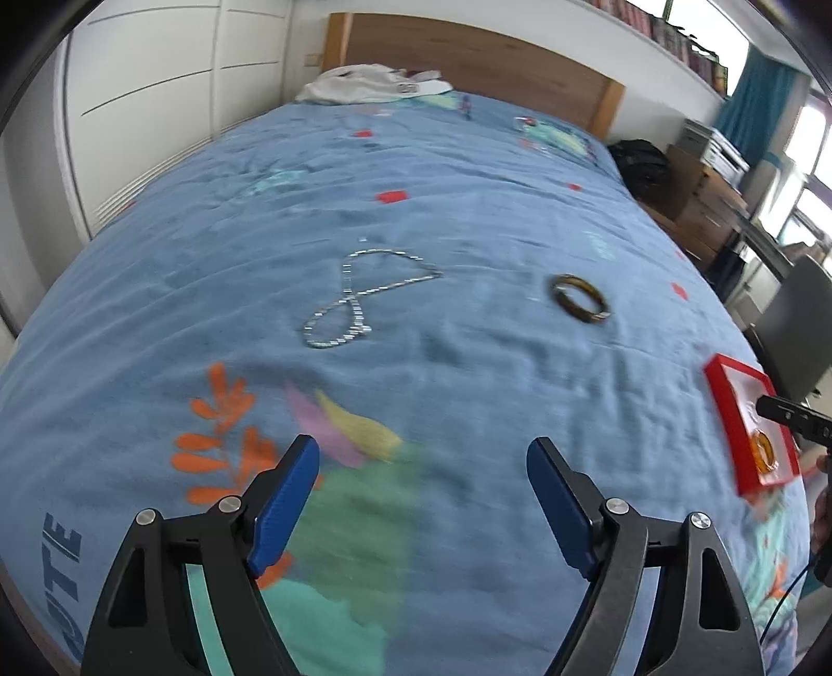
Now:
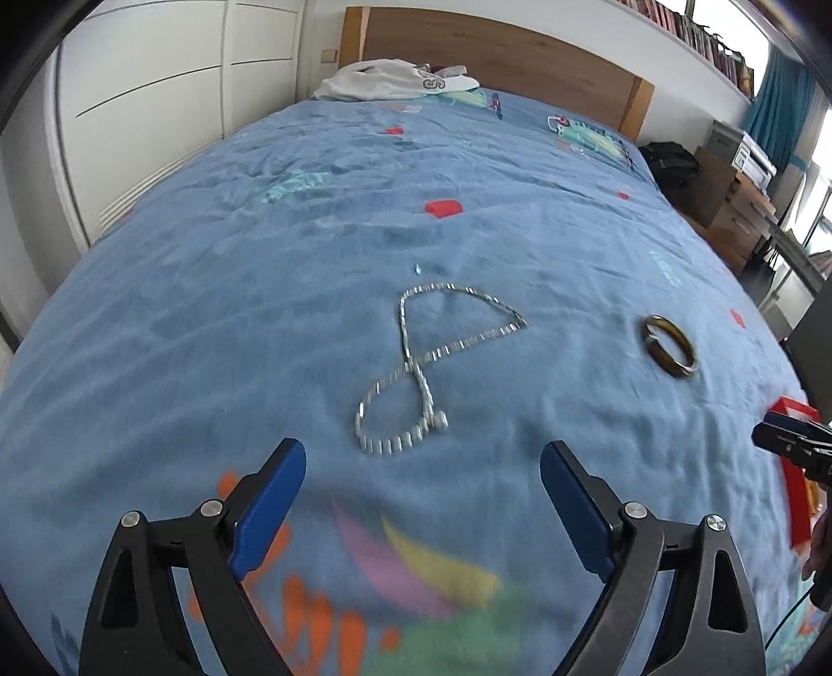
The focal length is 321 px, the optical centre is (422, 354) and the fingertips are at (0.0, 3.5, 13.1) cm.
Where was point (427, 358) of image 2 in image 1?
[361, 294]
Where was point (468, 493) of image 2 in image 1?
[380, 375]
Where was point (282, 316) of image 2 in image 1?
[261, 269]
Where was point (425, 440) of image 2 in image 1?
[352, 341]
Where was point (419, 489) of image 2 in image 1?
[345, 370]
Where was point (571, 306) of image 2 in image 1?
[484, 264]
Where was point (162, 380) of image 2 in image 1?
[172, 313]
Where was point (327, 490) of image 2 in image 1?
[281, 369]
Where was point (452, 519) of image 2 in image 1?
[367, 392]
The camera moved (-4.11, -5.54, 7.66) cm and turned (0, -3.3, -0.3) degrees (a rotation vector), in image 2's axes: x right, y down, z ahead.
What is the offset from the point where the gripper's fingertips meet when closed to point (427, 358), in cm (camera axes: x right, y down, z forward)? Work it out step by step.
In image 1: (361, 294)
Lens distortion: small
Without the rotation = (361, 294) rotated by (0, 3.3, 0.3) degrees = (380, 294)
Shift in y = 294 − 358 = -64 px
Pixels from centre = 294 − 354 = -60 px
Depth = (focal length × move down − pixels from centre × move ahead) ÷ shift = (321 × (-5.54) − (-60) × 7.66) ÷ (-64) = (-1778.34 − (-459.6)) ÷ (-64) = -1318.74 ÷ (-64) = 20.6 cm
Right of the camera = (x − centre x) × depth ÷ focal length = (427 − 422) × 20.6 ÷ 321 = 0.3 cm
Down from the camera = (y − centre y) × depth ÷ focal length = (358 − 354) × 20.6 ÷ 321 = 0.3 cm
From the fingertips = (right, down, depth) − fingertips = (0.3, 0.3, 20.6) − (0.0, 3.5, 13.1) = (0.3, -3.2, 7.5) cm
Would the fingertips close on that exact spot? no
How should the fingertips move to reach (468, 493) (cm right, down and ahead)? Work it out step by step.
In image 1: (380, 375)
Lens distortion: too large to triangulate
Depth ≈ 15.2 cm
Right of the camera ≈ 2.4 cm
Down from the camera ≈ 7.1 cm
From the fingertips = (right, down, depth) − fingertips = (2.4, 7.1, 15.2) − (0.0, 3.5, 13.1) = (2.4, 3.6, 2.1) cm
Would the fingertips close on that exact spot? no
